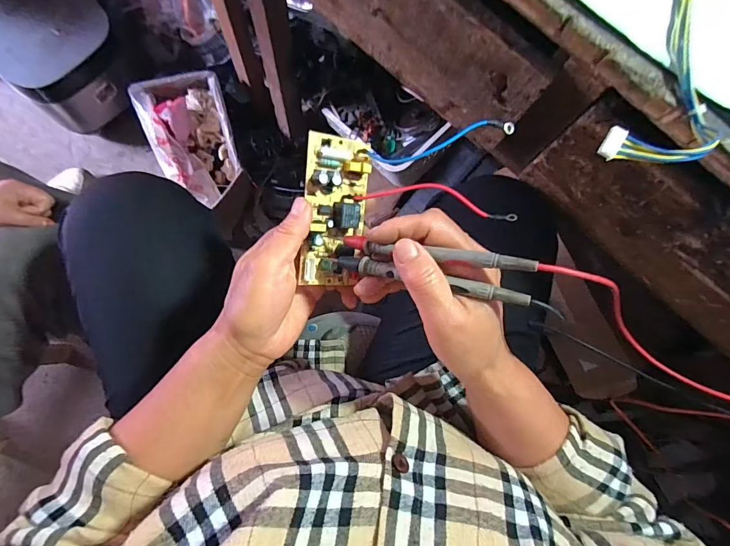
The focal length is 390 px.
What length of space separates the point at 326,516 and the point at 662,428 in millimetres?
785

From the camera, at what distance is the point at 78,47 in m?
0.835

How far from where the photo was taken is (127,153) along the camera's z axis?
1.041 m

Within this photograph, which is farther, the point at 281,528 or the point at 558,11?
the point at 558,11

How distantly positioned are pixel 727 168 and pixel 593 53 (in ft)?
0.363

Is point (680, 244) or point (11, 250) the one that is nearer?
point (680, 244)

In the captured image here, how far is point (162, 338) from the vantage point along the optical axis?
1.287 ft

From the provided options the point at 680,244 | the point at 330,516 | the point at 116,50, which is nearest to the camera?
the point at 330,516

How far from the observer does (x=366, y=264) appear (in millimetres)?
272

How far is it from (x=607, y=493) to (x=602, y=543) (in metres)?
0.041

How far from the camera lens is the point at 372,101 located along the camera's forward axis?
2.596ft

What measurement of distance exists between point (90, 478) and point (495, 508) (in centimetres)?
26.2

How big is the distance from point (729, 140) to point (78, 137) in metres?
1.281

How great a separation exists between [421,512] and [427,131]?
667mm

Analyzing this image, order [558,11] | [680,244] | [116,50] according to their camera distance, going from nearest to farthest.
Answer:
[558,11]
[680,244]
[116,50]

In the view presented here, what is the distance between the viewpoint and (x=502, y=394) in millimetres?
272

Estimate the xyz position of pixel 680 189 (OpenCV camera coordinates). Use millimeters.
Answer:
(253, -67, 317)

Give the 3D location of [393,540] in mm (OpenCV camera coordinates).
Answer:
(16, 151, 221)

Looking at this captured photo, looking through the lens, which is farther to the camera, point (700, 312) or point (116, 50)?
point (116, 50)

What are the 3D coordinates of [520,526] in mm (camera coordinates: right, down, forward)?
(97, 158, 244)

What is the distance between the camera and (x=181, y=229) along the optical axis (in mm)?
411

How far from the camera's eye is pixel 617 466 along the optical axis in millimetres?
297

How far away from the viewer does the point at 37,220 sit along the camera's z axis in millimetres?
567
